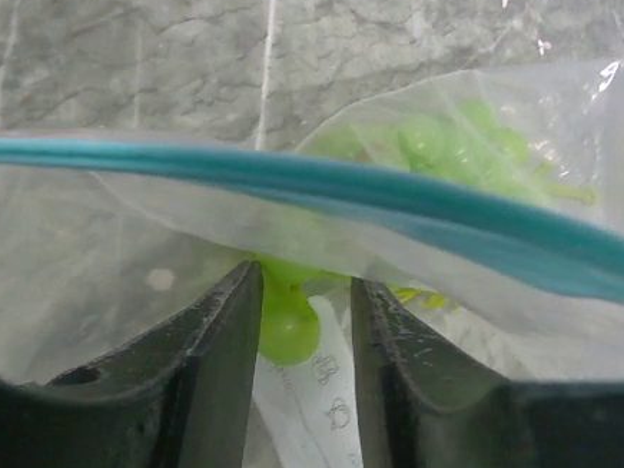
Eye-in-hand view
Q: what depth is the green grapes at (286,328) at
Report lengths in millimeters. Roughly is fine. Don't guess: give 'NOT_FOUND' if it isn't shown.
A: around 172 mm
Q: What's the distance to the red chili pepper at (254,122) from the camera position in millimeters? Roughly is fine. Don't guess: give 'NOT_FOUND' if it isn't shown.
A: NOT_FOUND
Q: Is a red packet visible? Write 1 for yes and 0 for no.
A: 0
